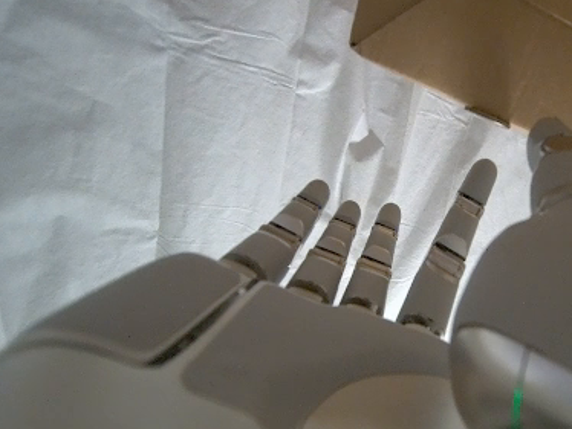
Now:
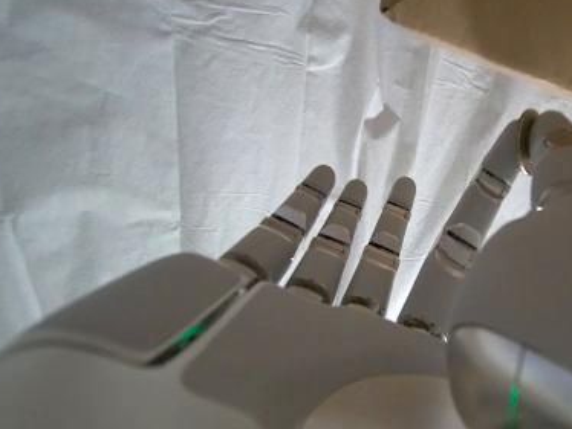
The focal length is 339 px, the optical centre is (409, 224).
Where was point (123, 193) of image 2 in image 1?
[101, 199]
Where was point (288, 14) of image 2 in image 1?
[280, 40]
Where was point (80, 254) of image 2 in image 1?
[49, 258]
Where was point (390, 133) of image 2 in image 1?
[374, 157]
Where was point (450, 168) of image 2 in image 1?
[431, 194]
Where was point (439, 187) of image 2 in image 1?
[420, 211]
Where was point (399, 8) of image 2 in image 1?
[366, 44]
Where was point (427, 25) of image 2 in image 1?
[389, 59]
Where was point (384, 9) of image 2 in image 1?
[353, 44]
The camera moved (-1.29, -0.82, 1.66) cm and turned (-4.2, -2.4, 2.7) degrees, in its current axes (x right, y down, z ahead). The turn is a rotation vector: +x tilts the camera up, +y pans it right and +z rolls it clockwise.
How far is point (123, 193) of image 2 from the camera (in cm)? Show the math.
In image 1: (101, 199)
Lens distortion: small
Corrected for the turn = (101, 199) rotated by (4.2, 2.4, -2.7) degrees = (123, 189)
Disparity in y = 189 - 193 = -4 px, too small to triangulate
Estimated depth ≈ 54.1 cm
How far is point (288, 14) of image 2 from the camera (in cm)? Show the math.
In image 1: (280, 40)
Lens distortion: small, but non-square pixels can throw off triangulation
Estimated depth ≈ 49.9 cm
